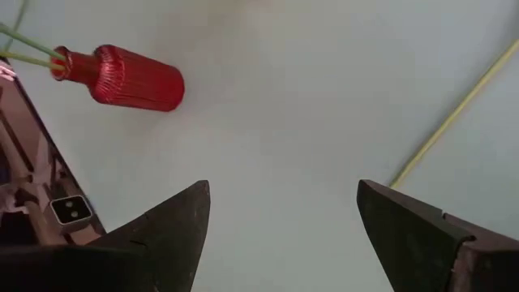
how far from the red vase at pixel (128,80) are the gripper tips right now
[cm] Digits only.
=> 21.6
